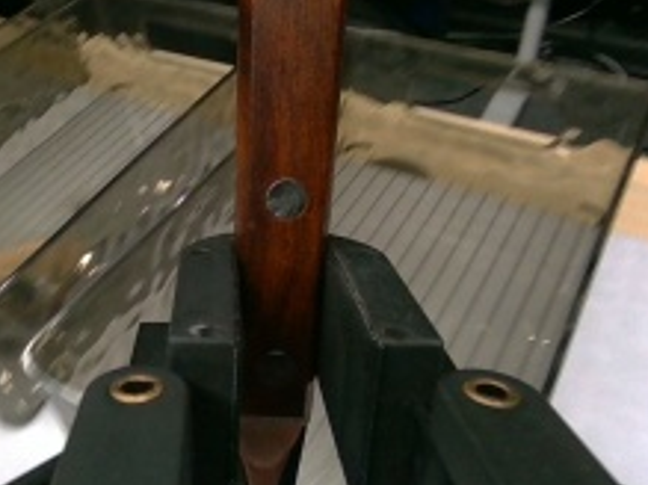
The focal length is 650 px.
the surface at [392, 238] depth from viewpoint: 35.5 centimetres.
the surface at [557, 116] depth from viewpoint: 34.5 centimetres.
the surface at [31, 433] depth from viewpoint: 26.8 centimetres.
